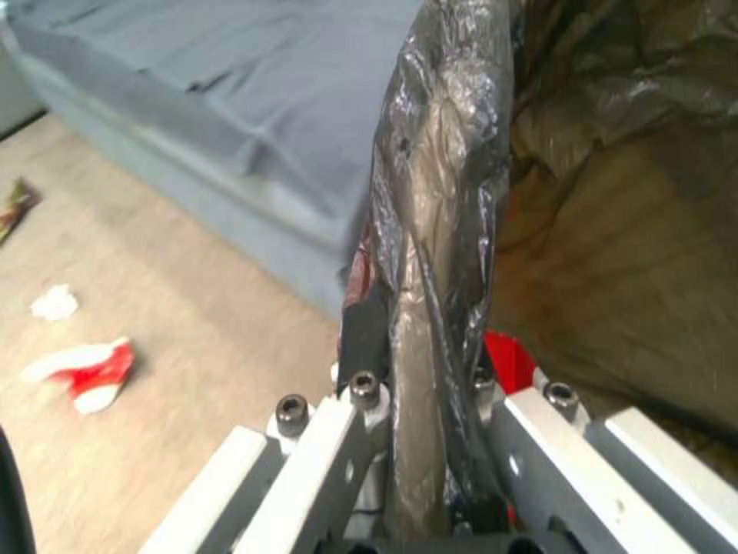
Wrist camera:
Question: Estimate depth: the surface at x=38, y=224.
A) 199.2cm B) 95.4cm
Answer: B

Question: Next, the distance between the surface at x=229, y=122 and the surface at x=38, y=224.
A) 83.8cm B) 40.3cm
Answer: A

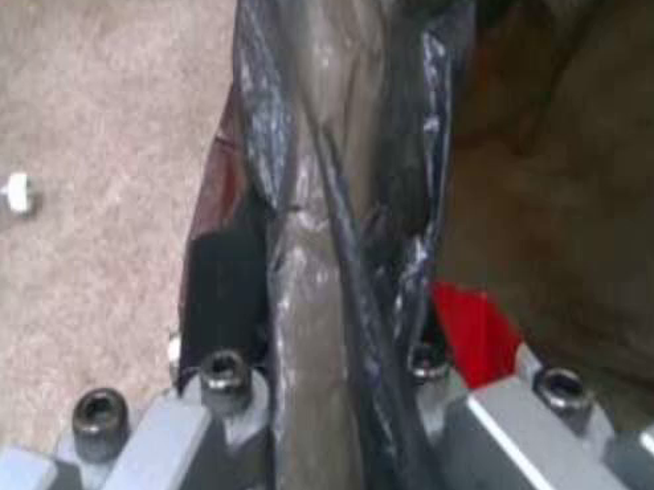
Question: Estimate depth: the surface at x=99, y=24.
A) 85.3cm B) 148.5cm
Answer: A

Question: Next, the distance between the surface at x=114, y=281 and the surface at x=99, y=24.
A) 34.6cm B) 18.4cm C) 65.2cm
Answer: A

